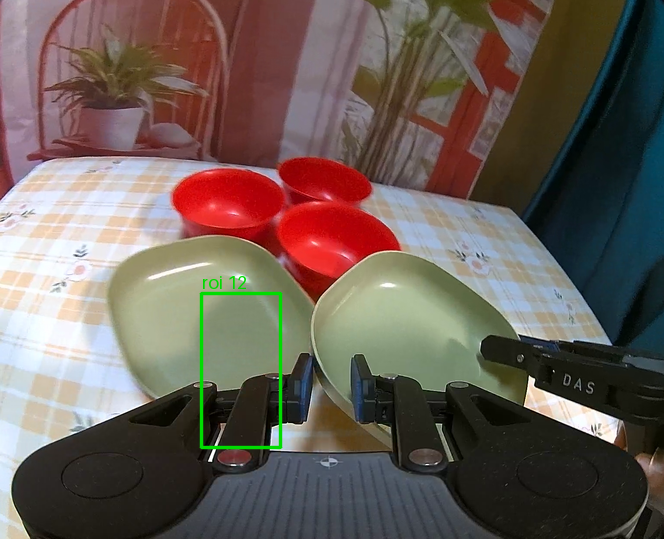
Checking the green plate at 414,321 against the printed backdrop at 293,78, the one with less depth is the green plate.
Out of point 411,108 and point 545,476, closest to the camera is point 545,476.
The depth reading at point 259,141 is 55.0 centimetres.
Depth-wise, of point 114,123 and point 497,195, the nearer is point 114,123.
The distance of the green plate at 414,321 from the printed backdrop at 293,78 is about 45.5 centimetres.
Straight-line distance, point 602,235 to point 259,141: 65.1 centimetres.
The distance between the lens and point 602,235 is 42.7 centimetres.
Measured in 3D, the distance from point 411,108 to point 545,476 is 58.5 centimetres.
